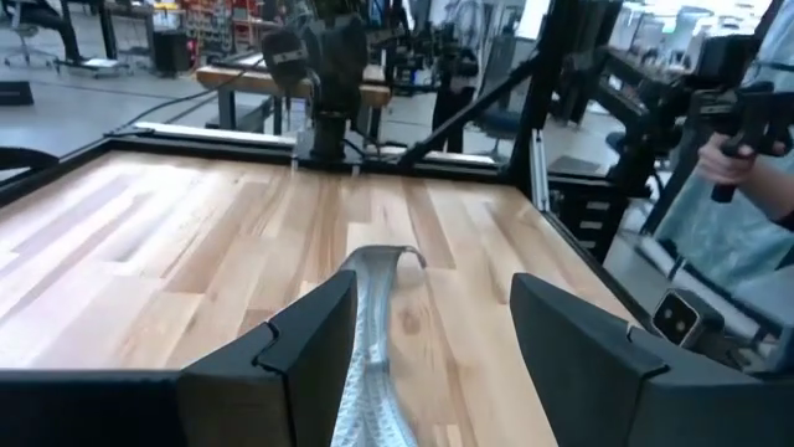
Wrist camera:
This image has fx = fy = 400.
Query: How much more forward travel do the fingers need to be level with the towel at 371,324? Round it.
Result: Approx. 22 cm
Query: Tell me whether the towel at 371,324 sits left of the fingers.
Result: Yep
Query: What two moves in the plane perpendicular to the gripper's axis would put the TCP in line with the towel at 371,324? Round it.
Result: Left 4 cm, down 16 cm
